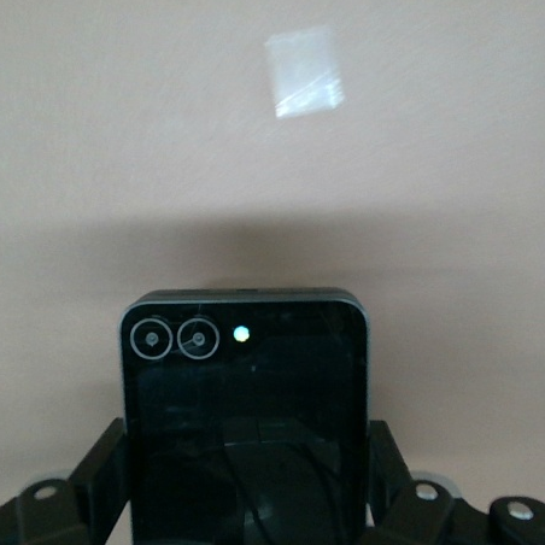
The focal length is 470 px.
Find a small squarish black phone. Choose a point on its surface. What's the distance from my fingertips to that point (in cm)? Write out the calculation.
Where the fingertips would meet: at (249, 437), depth ≈ 16.4 cm
Small squarish black phone: at (246, 388), depth ≈ 13.9 cm
Ahead = object depth - fingertip depth = 13.9 - 16.4 = -2.5 cm
Right of the fingertips ≈ 0.1 cm
Down from the fingertips ≈ -2.4 cm
Distance = sqrt(ahead^2 + right^2 + down^2) = sqrt((-2.5)^2 + 0.1^2 + (-2.4)^2) = 3.5 cm
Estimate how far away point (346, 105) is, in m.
0.182
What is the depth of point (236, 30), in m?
0.177
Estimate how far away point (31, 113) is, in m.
0.182
